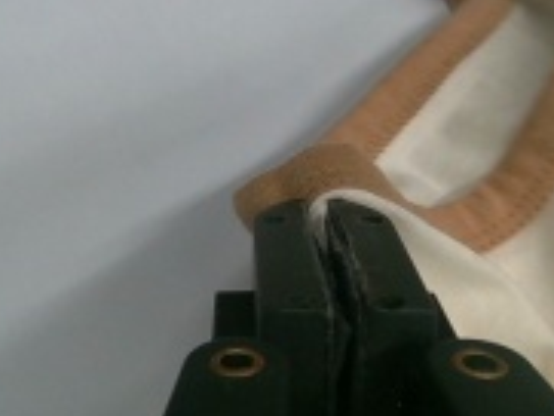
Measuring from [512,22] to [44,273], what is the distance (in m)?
0.137

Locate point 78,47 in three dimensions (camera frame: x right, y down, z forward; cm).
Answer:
(-5.1, -4.1, 17.0)

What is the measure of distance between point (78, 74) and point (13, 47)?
0.74 inches

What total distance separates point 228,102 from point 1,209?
6.0cm

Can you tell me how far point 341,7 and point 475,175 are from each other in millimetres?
63

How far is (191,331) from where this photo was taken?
14.0 cm

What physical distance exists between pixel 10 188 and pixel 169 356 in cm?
5.4

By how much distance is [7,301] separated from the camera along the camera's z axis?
0.138 meters

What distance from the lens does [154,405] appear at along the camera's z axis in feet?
0.434

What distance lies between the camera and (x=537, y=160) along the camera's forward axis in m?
0.160

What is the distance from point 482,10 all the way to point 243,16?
2.54 inches

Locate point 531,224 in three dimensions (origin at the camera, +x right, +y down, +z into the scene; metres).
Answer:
(0.058, 0.004, 0.154)

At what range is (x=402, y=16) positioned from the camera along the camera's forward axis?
0.622 ft

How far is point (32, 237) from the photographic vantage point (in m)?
0.145

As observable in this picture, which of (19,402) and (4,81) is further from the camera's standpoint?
(4,81)

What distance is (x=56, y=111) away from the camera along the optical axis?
0.161 m

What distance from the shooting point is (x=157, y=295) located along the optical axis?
14.3 cm

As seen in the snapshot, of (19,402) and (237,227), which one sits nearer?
(19,402)

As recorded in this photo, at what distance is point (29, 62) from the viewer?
166mm

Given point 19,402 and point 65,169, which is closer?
point 19,402

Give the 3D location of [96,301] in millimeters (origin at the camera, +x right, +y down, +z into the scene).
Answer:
(-39, 20, 140)
